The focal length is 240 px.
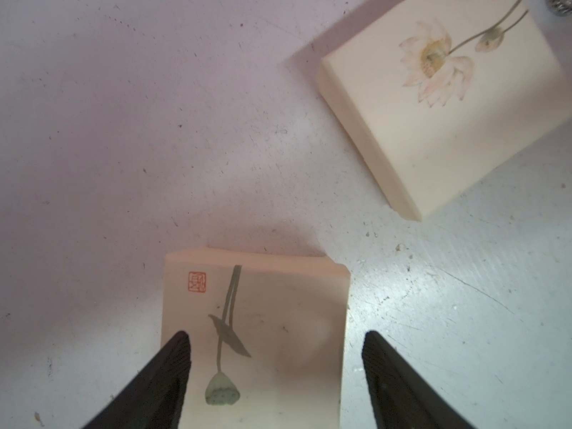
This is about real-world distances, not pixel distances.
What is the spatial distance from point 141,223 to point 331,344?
133mm

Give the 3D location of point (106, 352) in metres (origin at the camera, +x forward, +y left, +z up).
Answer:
(0.156, 0.121, -0.087)

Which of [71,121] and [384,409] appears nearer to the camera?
[384,409]

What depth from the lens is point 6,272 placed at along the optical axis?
0.506 ft

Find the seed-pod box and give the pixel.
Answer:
(265, 297)

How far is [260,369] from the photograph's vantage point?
95mm

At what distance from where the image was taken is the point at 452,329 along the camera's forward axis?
15.5 cm

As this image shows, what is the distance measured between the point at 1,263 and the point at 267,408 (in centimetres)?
19.9

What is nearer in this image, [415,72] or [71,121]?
[415,72]

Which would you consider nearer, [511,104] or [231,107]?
[511,104]

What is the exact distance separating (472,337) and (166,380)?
0.174 m

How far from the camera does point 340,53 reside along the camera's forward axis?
11.4cm

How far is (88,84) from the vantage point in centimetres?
14.9

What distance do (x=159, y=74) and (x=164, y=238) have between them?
0.098m

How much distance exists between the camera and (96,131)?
150mm

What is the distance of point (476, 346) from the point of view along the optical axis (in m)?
0.155

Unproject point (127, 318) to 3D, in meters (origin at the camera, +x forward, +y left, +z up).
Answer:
(0.155, 0.106, -0.065)

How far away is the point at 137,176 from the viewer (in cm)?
15.1
